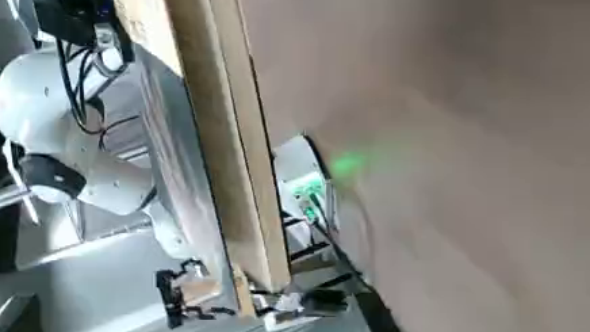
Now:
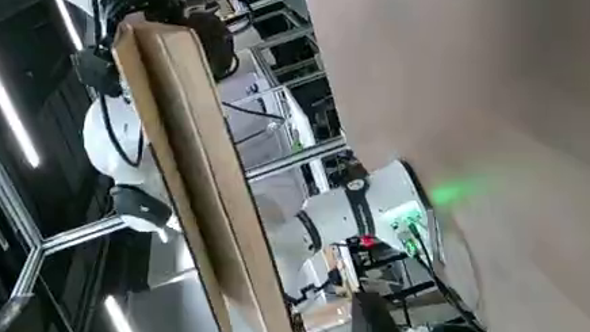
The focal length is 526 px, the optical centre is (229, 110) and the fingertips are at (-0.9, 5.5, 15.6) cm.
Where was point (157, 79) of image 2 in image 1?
[182, 15]
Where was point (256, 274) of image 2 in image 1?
[263, 213]
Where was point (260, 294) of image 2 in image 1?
[265, 231]
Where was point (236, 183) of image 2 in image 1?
[255, 123]
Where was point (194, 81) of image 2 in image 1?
[225, 18]
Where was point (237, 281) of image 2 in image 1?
[242, 222]
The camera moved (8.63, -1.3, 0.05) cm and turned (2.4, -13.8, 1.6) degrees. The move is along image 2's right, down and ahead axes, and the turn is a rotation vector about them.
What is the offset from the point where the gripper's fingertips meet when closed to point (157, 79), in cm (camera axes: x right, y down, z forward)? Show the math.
Same point in image 1: (182, 15)
Lens distortion: small
Without the rotation = (182, 15) rotated by (-2.4, 13.8, -1.6) degrees = (307, 37)
Shift in x = 307 - 157 = 150 px
Pixels from centre = 307 - 229 = 78 px
Depth = (focal length * move right - pixels from centre * move ahead) / shift = (526 * 8.63 - 78 * 0.05) / 150 = (4539.38 - 3.9) / 150 = 4535.48 / 150 = 30.2 cm
Right of the camera = (x - centre x) * depth / focal length = (157 - 229) * 30.2 / 526 = -4.1 cm
Down from the camera = (y - centre y) * depth / focal length = (79 - 110) * 30.2 / 526 = -1.8 cm
From the fingertips = (right, down, depth) - fingertips = (-4.1, -1.8, 30.2) - (-0.9, 5.5, 15.6) = (-3.2, -7.3, 14.6) cm
Would the fingertips close on that exact spot? no
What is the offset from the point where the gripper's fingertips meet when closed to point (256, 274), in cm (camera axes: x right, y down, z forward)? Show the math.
Same point in image 1: (263, 213)
Lens distortion: small
Without the rotation = (263, 213) rotated by (-2.4, 13.8, -1.6) degrees = (399, 239)
Shift in x = 399 - 256 = 143 px
Pixels from centre = 399 - 229 = 170 px
Depth = (focal length * move right - pixels from centre * move ahead) / shift = (526 * 8.63 - 170 * 0.05) / 143 = (4539.38 - 8.5) / 143 = 4530.88 / 143 = 31.7 cm
Right of the camera = (x - centre x) * depth / focal length = (256 - 229) * 31.7 / 526 = 1.6 cm
Down from the camera = (y - centre y) * depth / focal length = (274 - 110) * 31.7 / 526 = 9.9 cm
From the fingertips = (right, down, depth) - fingertips = (1.6, 9.9, 31.7) - (-0.9, 5.5, 15.6) = (2.5, 4.4, 16.1) cm
Would the fingertips close on that exact spot? no
